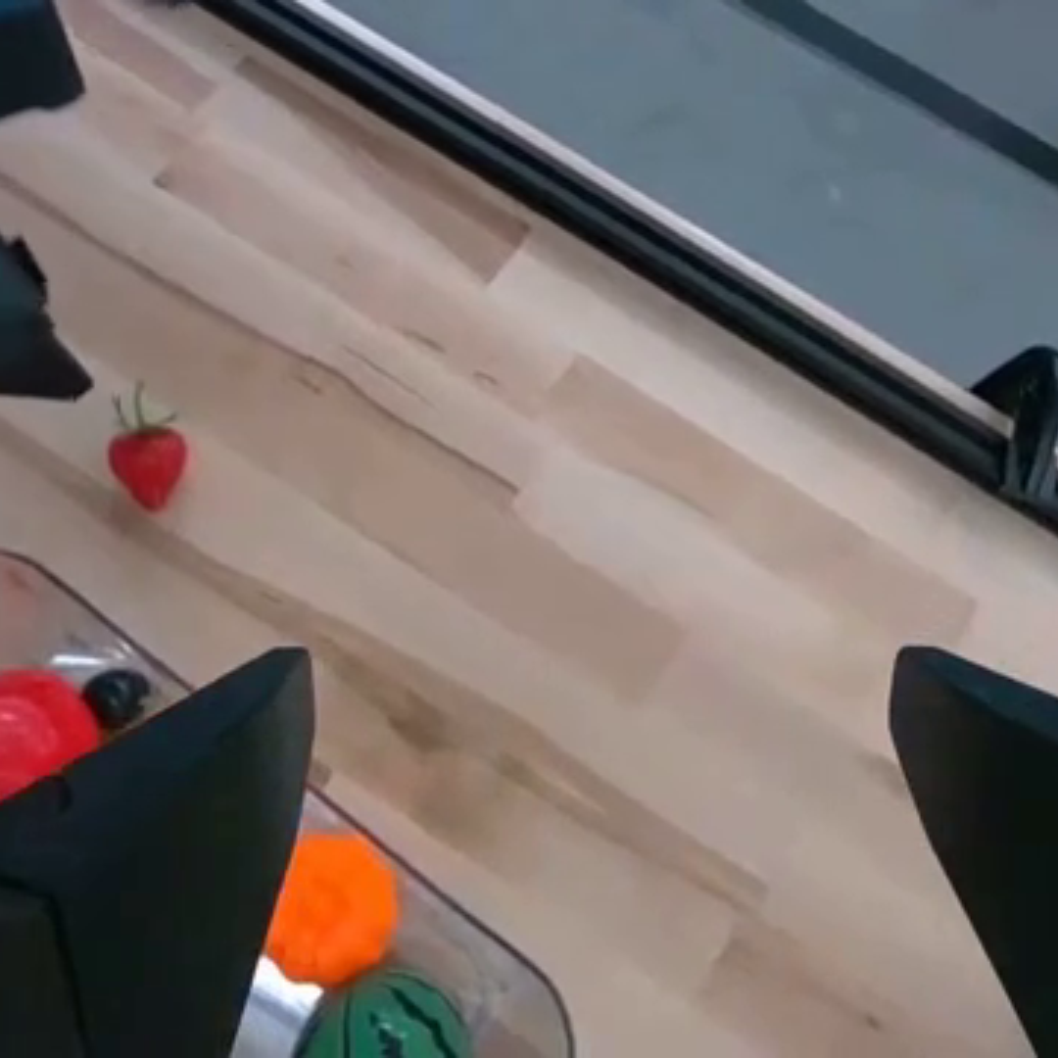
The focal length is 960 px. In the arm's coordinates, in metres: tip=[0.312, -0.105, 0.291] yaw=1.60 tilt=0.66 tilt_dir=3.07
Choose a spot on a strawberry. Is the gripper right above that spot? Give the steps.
Strawberry: pixel (145, 465)
Spot straight below the gripper: (513, 789)
Error right in the picture ≈ -0.154 m
Error up in the picture ≈ 0.127 m
Picture right, in the arm's axes = (cos(yaw), sin(yaw)) = (cos(1.60), sin(1.60)) = (-0.029, 1.000)
Picture up, in the arm's axes = (-sin(yaw), cos(yaw)) = (-1.000, -0.029)
Move = error right * picture right + error up * picture up = -0.154 * (-0.029, 1.000) + 0.127 * (-1.000, -0.029) = (-0.123, -0.158) m
Goal = tip + move = (0.312, -0.105) + (-0.123, -0.158) = (0.189, -0.263) m
Distance to move = sqrt((-0.123)^2 + (-0.158)^2) = 0.200 m
Lined up (within 0.02 m)? 0.200 >= 0.02, so no
